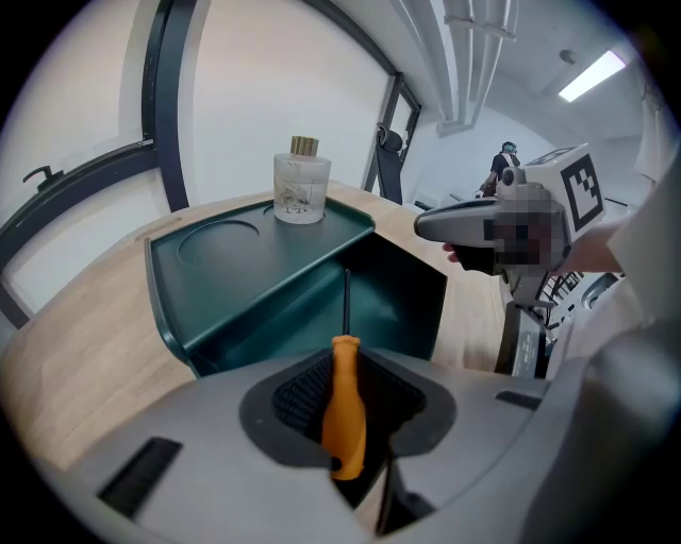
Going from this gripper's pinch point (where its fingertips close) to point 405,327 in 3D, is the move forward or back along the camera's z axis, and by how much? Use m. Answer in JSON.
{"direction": "forward", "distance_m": 0.072}

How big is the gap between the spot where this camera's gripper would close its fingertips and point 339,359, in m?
0.015

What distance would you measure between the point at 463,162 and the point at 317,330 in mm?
3577

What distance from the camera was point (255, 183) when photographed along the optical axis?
71.9cm

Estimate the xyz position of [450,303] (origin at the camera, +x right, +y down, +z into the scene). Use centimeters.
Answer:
(18.1, 5.2, 23.0)

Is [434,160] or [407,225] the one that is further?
[434,160]

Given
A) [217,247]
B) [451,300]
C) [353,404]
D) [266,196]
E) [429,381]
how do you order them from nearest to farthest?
[429,381]
[353,404]
[217,247]
[451,300]
[266,196]

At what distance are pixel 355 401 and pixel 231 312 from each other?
0.106 metres

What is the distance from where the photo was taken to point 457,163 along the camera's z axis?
2.159 metres

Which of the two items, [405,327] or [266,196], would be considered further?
[266,196]

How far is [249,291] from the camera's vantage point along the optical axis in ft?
0.343

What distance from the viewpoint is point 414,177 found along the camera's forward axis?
211.7 cm

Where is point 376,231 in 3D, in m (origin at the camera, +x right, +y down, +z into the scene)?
(0.085, -0.095, 0.364)

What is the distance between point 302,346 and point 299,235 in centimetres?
11.5

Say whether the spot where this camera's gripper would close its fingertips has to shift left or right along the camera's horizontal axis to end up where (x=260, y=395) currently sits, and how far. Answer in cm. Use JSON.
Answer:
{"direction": "left", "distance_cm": 4.1}

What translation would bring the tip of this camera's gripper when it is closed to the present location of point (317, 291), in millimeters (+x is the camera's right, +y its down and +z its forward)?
(-35, -28, 86)

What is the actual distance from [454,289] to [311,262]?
0.269 metres

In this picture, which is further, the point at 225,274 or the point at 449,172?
the point at 449,172

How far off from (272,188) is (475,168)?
3366mm

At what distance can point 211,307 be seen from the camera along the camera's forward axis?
88 millimetres

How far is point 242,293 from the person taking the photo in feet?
0.334

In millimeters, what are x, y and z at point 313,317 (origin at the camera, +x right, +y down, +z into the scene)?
(-29, 50, 172)

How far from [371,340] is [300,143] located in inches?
8.89

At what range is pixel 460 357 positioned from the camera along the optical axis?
160 mm

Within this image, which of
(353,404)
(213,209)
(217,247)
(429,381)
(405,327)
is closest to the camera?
(429,381)

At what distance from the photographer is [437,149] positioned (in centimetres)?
215.9

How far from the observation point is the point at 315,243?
0.529 feet
